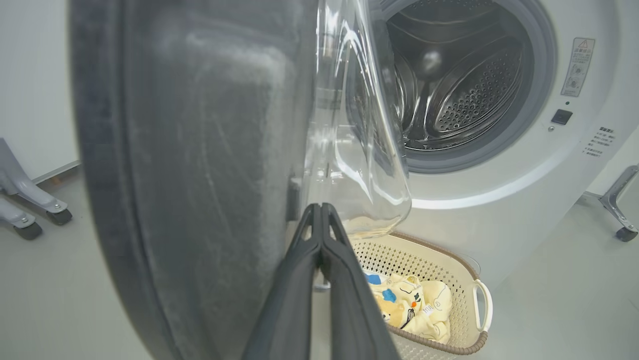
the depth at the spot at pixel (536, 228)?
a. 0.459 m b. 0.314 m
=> a. 0.459 m
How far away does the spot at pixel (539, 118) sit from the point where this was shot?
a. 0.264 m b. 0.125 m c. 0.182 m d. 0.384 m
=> d. 0.384 m
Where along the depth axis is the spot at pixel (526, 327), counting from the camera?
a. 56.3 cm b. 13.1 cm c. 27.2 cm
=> a. 56.3 cm
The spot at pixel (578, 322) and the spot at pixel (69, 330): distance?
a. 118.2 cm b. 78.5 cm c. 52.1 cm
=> a. 118.2 cm
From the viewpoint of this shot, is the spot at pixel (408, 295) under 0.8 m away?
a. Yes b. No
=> a. Yes
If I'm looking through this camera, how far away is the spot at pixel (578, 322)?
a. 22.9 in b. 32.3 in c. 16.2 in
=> a. 22.9 in
